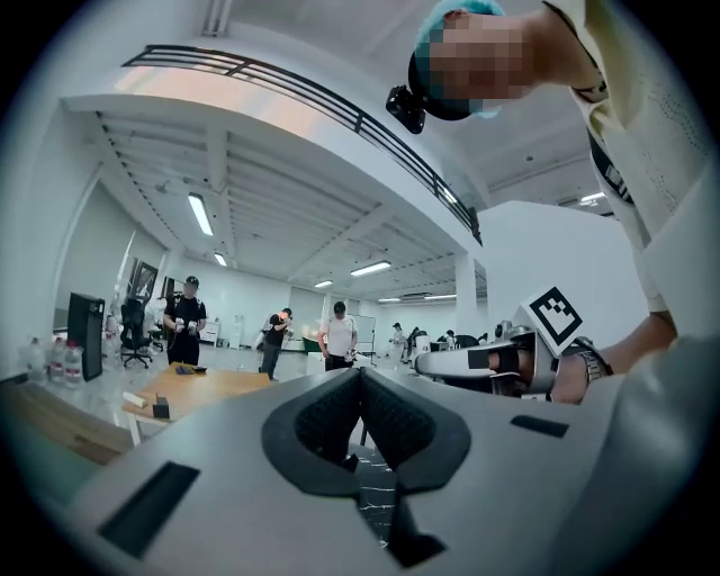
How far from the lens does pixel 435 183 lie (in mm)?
2475

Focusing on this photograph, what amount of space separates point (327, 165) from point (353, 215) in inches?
42.46

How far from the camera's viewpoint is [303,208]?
229.9cm

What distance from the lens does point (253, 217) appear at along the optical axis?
2559 millimetres

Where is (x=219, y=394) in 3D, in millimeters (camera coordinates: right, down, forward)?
(-1069, 832, 951)

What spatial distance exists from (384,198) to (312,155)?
80.6 cm

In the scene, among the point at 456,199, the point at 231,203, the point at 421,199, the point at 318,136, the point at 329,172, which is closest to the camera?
the point at 318,136

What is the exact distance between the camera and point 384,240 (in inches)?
111.10

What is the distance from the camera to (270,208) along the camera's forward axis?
2.323 meters

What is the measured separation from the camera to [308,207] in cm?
227.3

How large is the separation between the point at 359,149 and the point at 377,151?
24.1 centimetres

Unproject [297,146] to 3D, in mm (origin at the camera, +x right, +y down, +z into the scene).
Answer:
(-503, -1140, 1111)

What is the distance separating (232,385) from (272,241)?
2.957 m

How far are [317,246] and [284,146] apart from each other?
7.810 ft

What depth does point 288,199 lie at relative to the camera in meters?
2.126

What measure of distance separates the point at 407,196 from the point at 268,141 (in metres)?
1.422

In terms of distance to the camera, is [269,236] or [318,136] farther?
[269,236]

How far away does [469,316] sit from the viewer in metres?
2.336

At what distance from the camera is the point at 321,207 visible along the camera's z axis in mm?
2255

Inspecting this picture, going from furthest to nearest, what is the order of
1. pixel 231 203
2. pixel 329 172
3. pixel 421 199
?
pixel 231 203, pixel 421 199, pixel 329 172

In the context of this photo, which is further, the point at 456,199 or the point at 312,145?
the point at 456,199

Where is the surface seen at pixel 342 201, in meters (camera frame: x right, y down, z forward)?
(-0.221, -1.119, 2.110)

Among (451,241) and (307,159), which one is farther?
(451,241)
